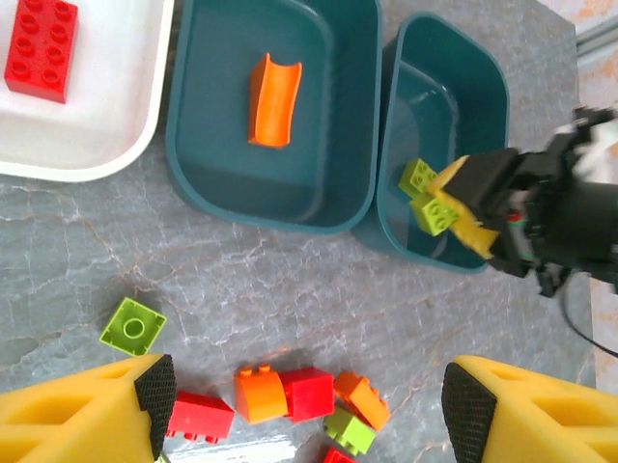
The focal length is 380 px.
<question>If the lime green lego seen at (131, 332) were pushed sideways toward the image's nearest edge, would it go left or right?
1. left 2. right</question>
<answer>1</answer>
<question>Which piece, right or left, would the lime green lego seen at (131, 332) land in if the picture were sliced top to bottom at a point between the lime green lego seen at (131, 332) and the orange lego seen at (352, 388)?
1. right 2. left</question>
<answer>2</answer>
<question>With image x growing to the right, if the target is the orange lego seen at (352, 388) and the gripper is at the red lego seen at (198, 415), is the error (target x minus gripper x) negative or positive?
1. negative 2. positive</question>
<answer>2</answer>
<question>If you read the photo like a line of English text, does the red lego seen at (198, 415) come before or after the middle?
1. before 2. after</question>
<answer>1</answer>
